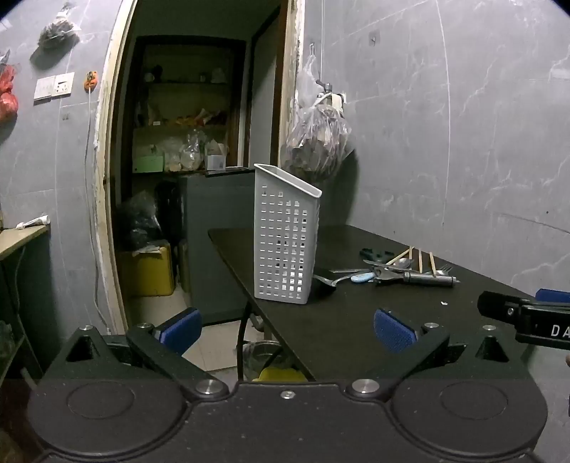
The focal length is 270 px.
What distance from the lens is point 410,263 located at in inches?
18.97

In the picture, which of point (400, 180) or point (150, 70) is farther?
point (150, 70)

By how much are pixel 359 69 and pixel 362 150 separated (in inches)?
11.95

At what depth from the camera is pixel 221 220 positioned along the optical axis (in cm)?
134.6

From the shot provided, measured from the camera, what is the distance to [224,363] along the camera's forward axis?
1189mm

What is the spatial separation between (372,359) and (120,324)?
1.02m

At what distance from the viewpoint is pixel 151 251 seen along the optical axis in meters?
1.62

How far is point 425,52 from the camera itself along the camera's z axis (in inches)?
20.01

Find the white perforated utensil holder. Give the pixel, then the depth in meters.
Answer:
(287, 239), 0.328 meters

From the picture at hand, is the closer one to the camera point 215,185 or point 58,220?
point 58,220

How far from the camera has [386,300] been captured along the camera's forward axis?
36.7 centimetres

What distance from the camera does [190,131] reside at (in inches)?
74.69

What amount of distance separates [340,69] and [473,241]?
2.569ft

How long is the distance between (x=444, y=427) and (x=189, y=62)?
2.42 metres

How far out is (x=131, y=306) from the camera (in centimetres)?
154.9

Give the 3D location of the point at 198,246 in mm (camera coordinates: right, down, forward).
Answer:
(-441, 1, 1339)

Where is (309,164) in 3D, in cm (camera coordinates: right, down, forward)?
(7.4, -23.8, 75.1)

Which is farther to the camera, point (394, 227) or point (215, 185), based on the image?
point (215, 185)
